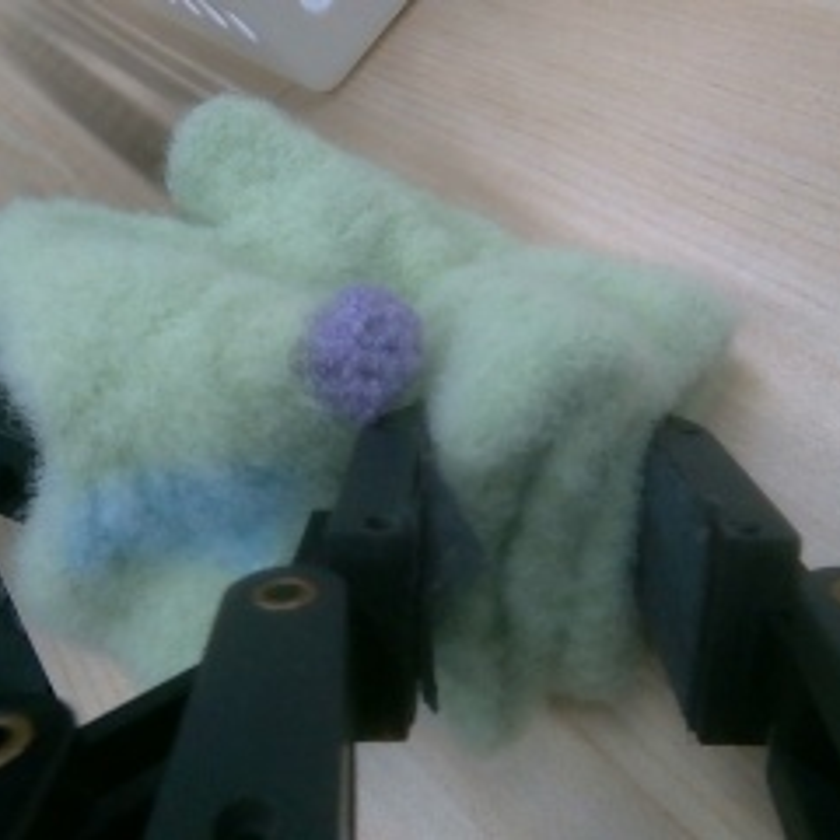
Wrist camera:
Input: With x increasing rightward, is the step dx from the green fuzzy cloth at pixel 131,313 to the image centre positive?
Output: yes
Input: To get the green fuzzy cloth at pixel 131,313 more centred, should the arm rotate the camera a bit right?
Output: no
